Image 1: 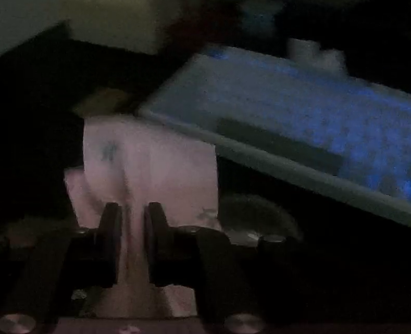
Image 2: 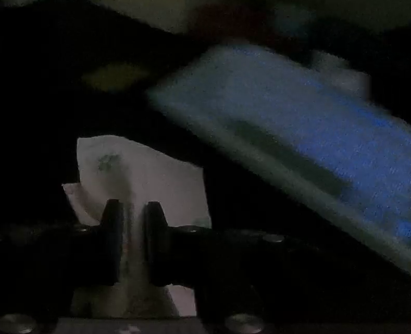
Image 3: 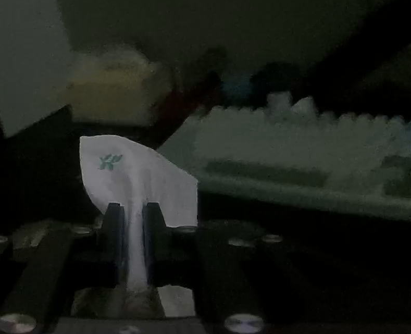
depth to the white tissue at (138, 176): 16.4 centimetres
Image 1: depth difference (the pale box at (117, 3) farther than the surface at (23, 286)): 38.0 centimetres
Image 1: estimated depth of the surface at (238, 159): 31.7 centimetres
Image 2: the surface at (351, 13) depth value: 47.5 centimetres
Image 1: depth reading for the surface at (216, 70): 37.8 centimetres
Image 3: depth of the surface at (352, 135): 37.6 centimetres
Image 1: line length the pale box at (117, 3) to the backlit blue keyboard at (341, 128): 30.6 centimetres
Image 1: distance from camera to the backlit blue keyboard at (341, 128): 31.0 centimetres
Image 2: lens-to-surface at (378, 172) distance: 29.8 centimetres
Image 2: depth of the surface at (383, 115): 34.0 centimetres
